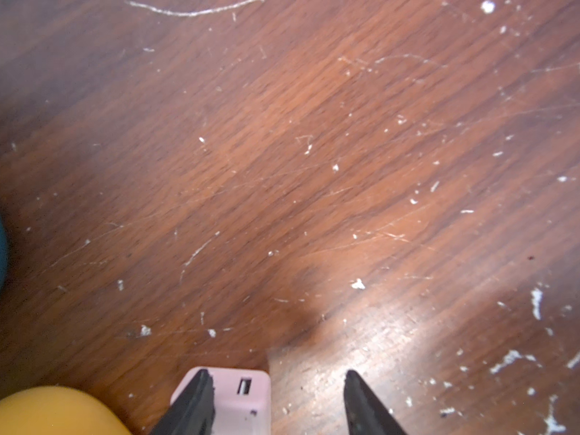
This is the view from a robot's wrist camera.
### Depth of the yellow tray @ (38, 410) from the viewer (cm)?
8.3 cm

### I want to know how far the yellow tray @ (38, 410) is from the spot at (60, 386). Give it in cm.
2.9 cm

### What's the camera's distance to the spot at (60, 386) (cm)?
10.7 cm

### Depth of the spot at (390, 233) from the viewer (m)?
0.113 m

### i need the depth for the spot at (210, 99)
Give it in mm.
110 mm

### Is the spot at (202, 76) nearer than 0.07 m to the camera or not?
no

